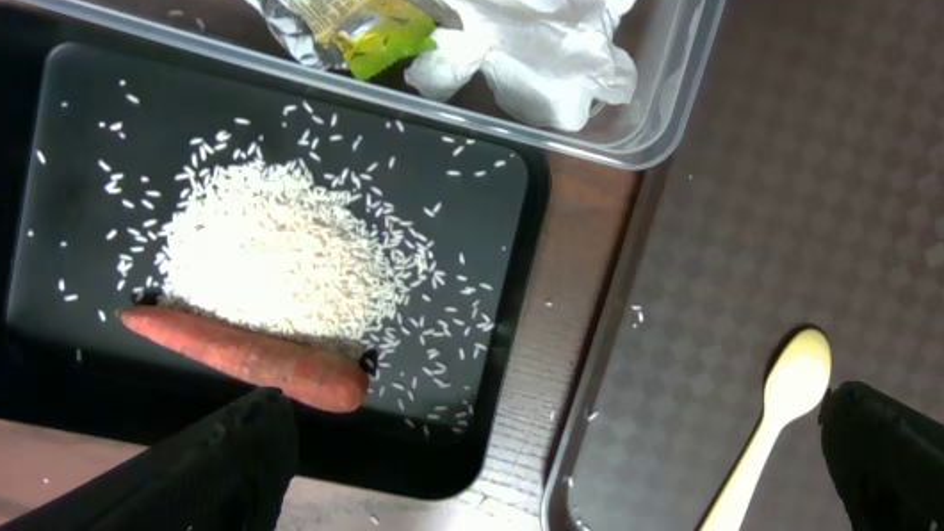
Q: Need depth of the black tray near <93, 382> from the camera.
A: Roughly 30 centimetres.
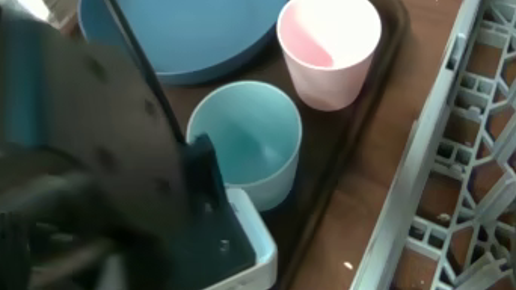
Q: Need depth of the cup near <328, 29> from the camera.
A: Roughly 39 centimetres.
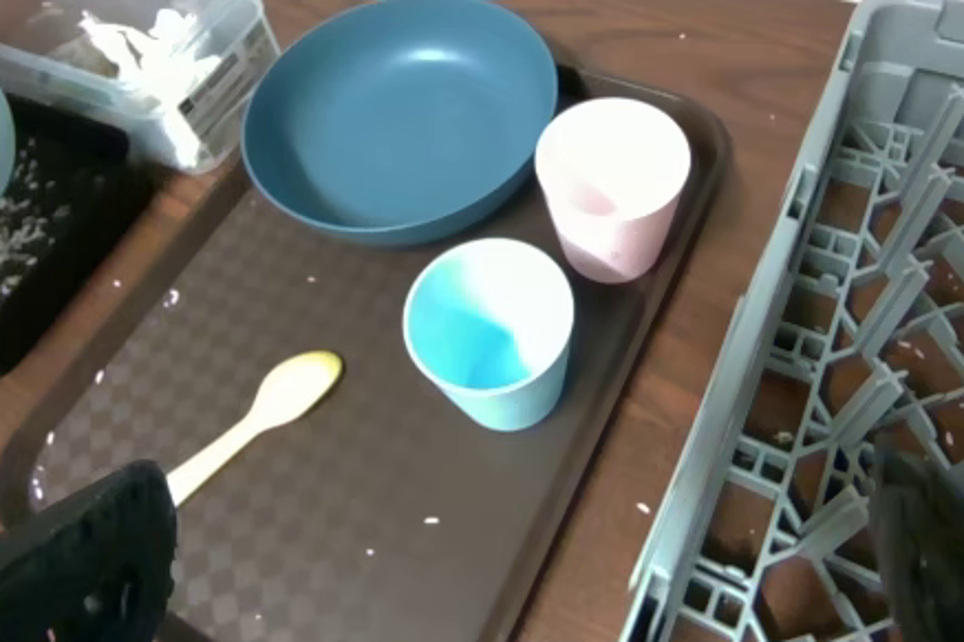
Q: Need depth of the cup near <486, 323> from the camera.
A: Roughly 37 centimetres.
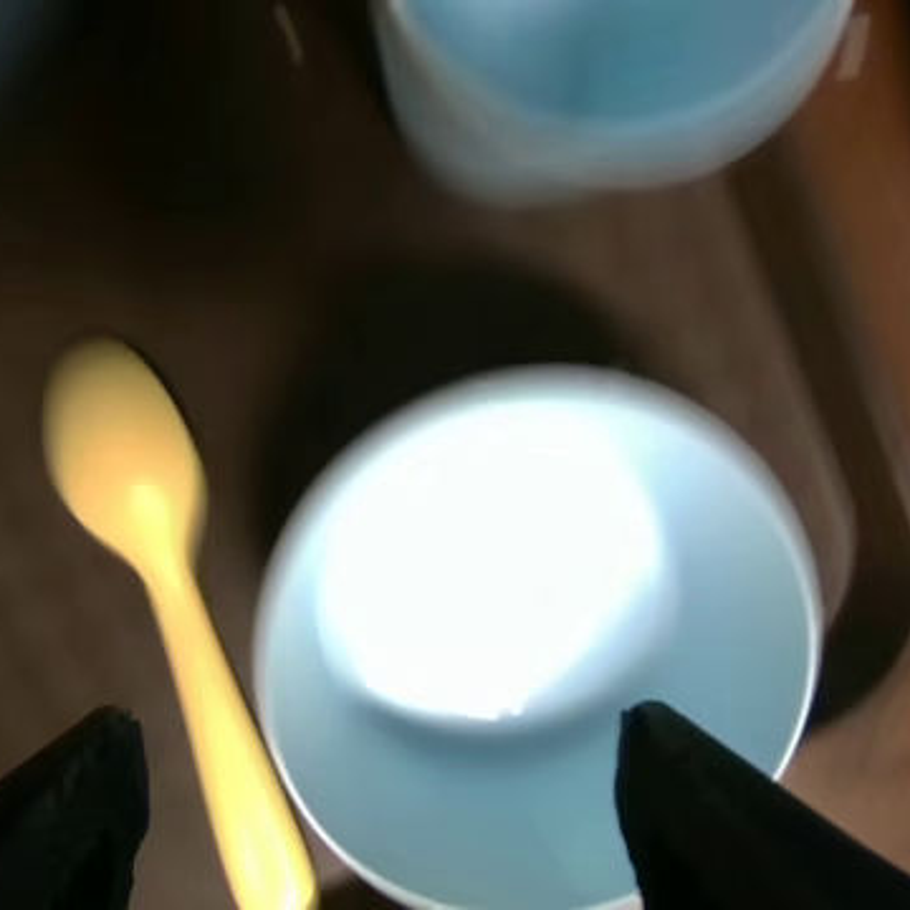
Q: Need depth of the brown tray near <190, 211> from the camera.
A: Roughly 19 centimetres.
